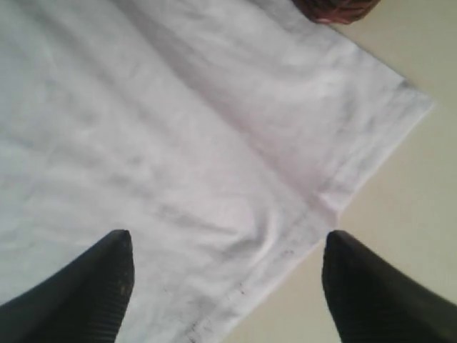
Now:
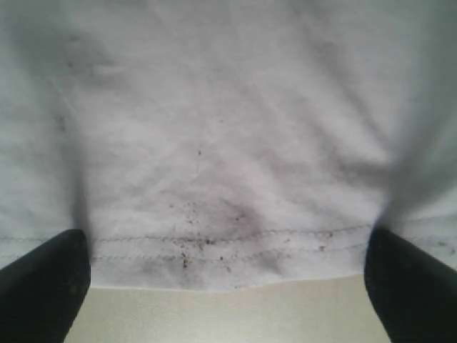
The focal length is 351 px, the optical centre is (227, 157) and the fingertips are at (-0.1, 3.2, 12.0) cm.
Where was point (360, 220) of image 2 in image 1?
[247, 268]
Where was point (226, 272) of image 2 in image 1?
[211, 333]
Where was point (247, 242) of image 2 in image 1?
[211, 312]
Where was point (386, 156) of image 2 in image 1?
[235, 236]
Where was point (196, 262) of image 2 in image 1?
[199, 337]
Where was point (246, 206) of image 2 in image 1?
[199, 297]
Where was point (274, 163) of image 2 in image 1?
[196, 271]
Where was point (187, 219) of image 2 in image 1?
[180, 321]
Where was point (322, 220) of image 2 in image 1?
[233, 280]
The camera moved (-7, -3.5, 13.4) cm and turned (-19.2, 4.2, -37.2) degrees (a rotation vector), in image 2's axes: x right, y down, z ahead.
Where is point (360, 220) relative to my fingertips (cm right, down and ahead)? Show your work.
Same point in image 1: (247, 268)
Lens distortion: small
Without the rotation = (247, 268) rotated by (19.2, -4.2, 37.2) degrees = (190, 137)
Shift in x = 190 - 360 = -170 px
Pixels from centre = 190 - 227 = -37 px
Depth = (focal length * move right - pixels from centre * move ahead) / shift = (351 * (-7) - (-37) * 13.4) / (-170) = (-2457 - (-495.8)) / (-170) = -1961.2 / (-170) = 11.5 cm
Right of the camera = (x - centre x) * depth / focal length = (360 - 227) * 11.5 / 351 = 4.4 cm
Down from the camera = (y - centre y) * depth / focal length = (220 - 157) * 11.5 / 351 = 2.1 cm
From the fingertips = (right, down, depth) - fingertips = (4.4, 2.1, 11.5) - (-0.1, 3.2, 12.0) = (4.5, -1.1, -0.5) cm
Between the fingers? maybe
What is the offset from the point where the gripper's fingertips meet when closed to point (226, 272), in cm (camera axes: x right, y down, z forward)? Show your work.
Same point in image 1: (211, 333)
Lens distortion: small
Without the rotation = (211, 333) rotated by (19.2, -4.2, 37.2) degrees = (129, 163)
Shift in y = 163 - 272 = -109 px
Pixels from centre = 163 - 157 = 6 px
Depth = (focal length * move down - pixels from centre * move ahead) / shift = (351 * (-3.5) - 6 * 13.4) / (-109) = (-1228.5 - 80.4) / (-109) = -1308.9 / (-109) = 12.0 cm
Right of the camera = (x - centre x) * depth / focal length = (226 - 227) * 12.0 / 351 = 0.0 cm
Down from the camera = (y - centre y) * depth / focal length = (272 - 157) * 12.0 / 351 = 3.9 cm
From the fingertips = (right, down, depth) - fingertips = (0.0, 3.9, 12.0) - (-0.1, 3.2, 12.0) = (0.1, 0.7, 0.0) cm
Between the fingers? yes
